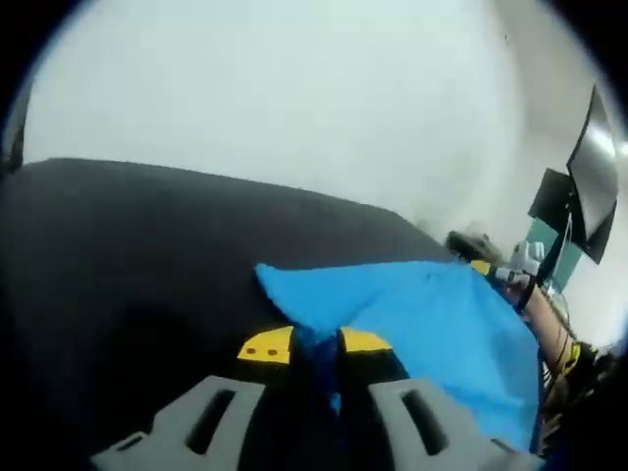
**Can you tell how far the spot at column 241, row 212 is from the camera?**
28.5 cm or so.

**More than 70 cm between the camera and the spot at column 380, row 112? (Y/N)**
N

**Could you estimate how far the spot at column 459, row 126 is from the camera?**
The depth is 64.2 cm.

**Is the spot at column 244, row 279 nearer the camera than the spot at column 174, row 160, or is it the reverse?**
The nearer one is the spot at column 244, row 279.

**how far away is the spot at column 200, row 311 from the camera in this shot**
That's 12.6 cm.

